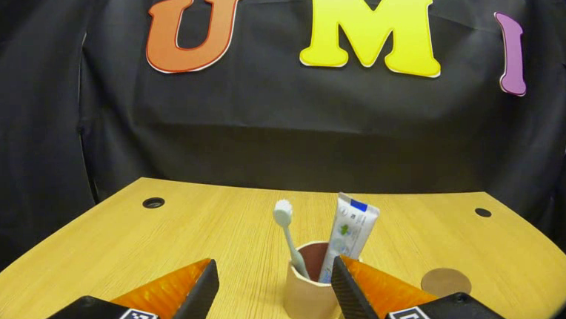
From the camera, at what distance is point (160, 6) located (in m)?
0.490

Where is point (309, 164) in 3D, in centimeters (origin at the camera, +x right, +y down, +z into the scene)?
(6.5, 1.3, 58.2)

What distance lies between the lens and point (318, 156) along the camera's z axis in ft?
1.875

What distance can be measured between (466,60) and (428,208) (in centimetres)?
45.9

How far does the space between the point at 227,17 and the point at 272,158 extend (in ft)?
1.438

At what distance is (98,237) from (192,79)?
1.544 feet

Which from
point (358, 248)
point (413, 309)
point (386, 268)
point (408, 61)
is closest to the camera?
point (413, 309)

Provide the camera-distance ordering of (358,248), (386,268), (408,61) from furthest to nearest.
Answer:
(408,61) → (386,268) → (358,248)

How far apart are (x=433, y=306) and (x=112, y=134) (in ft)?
2.652

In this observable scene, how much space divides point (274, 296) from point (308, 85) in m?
0.479

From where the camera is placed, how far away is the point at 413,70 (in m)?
0.468

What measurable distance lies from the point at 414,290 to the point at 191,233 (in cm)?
39.0

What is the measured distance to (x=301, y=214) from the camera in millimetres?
486

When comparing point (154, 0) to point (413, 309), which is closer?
point (413, 309)

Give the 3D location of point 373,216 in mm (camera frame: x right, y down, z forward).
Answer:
(78, 56, 188)

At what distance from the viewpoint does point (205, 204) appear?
50.9 cm

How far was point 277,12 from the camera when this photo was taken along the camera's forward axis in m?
0.484

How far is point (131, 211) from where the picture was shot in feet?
1.433

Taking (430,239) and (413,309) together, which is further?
(430,239)

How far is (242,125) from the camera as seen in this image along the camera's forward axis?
0.565m

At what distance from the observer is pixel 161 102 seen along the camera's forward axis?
1.847 ft

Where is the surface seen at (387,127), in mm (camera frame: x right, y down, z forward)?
(248, -88, 522)
